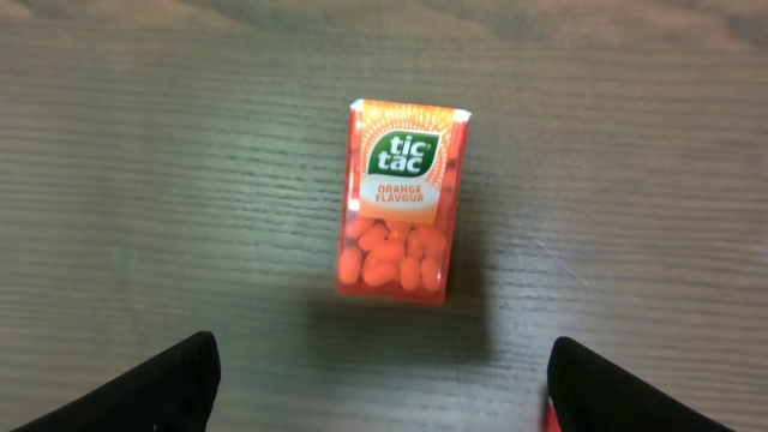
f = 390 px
how much to move the arm left or right and up or down so it lines up with the orange box at pixel (402, 197)
Report lengths in mm.
right 6, up 25
Tool tip moves 70 mm along its heading. Still short of the orange box at pixel (402, 197) afterwards? (Y/N)
N
